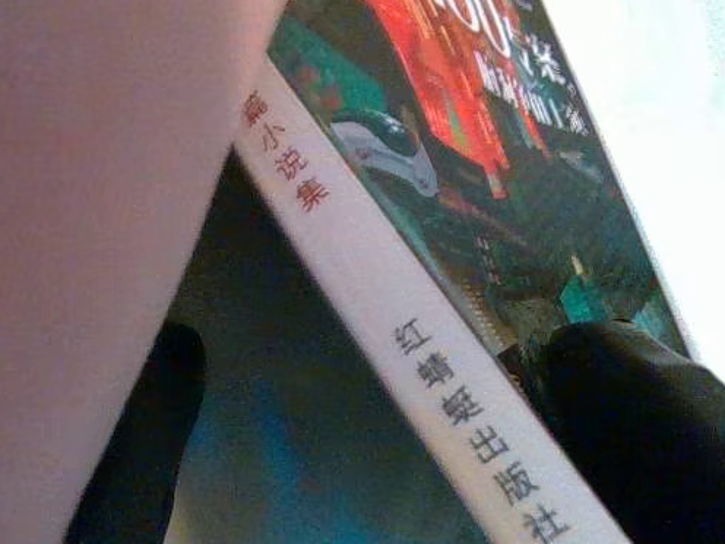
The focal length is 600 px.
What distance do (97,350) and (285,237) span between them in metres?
0.03

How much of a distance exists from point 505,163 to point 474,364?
7.2 centimetres

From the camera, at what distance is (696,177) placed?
0.825 ft

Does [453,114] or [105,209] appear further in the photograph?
[453,114]

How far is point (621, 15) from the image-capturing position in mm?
235

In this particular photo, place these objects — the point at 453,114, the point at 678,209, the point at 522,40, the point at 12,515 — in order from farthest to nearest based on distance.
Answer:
1. the point at 678,209
2. the point at 522,40
3. the point at 453,114
4. the point at 12,515

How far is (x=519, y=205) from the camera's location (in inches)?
4.65

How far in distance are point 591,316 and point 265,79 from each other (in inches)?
3.37

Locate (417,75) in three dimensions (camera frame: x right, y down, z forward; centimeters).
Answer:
(1.0, -3.4, 10.6)

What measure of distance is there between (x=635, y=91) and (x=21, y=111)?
22.0 cm

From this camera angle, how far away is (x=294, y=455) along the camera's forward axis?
0.10m

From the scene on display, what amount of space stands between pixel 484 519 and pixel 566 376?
0.123ft

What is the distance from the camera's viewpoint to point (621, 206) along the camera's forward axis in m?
0.16

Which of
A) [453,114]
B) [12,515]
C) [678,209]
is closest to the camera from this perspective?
[12,515]

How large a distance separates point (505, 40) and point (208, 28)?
0.319ft

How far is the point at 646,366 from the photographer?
0.07 m

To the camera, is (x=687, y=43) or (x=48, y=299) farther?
(x=687, y=43)

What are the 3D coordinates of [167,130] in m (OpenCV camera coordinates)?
(-0.024, -0.017, 0.070)

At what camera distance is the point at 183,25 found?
71 mm

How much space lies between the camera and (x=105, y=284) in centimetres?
6.8

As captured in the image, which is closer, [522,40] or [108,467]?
[108,467]

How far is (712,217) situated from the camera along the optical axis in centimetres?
25.5

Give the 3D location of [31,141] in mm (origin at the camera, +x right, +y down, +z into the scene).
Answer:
(-39, -16, 68)
